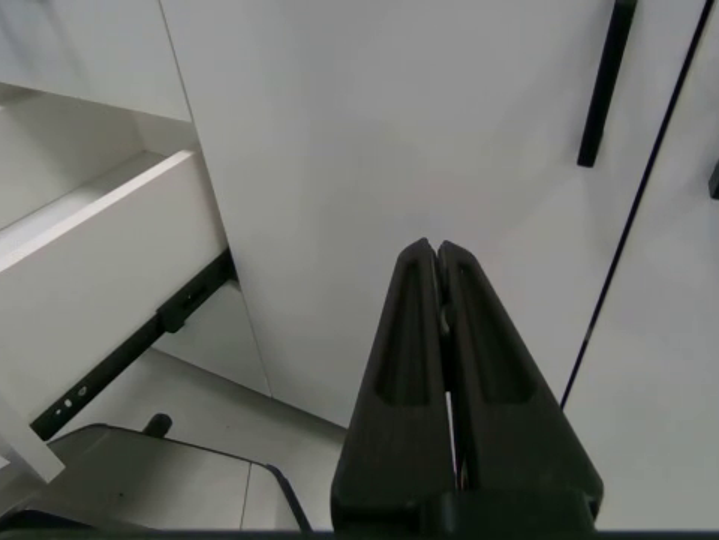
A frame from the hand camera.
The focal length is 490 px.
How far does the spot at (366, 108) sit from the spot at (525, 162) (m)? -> 0.127 meters
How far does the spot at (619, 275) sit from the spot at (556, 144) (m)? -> 0.114 meters
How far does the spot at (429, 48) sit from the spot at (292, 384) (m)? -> 0.503 meters
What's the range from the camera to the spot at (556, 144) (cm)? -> 31.4 centimeters
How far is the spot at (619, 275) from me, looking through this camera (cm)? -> 34.7 centimeters
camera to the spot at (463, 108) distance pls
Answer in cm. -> 33.0 centimeters
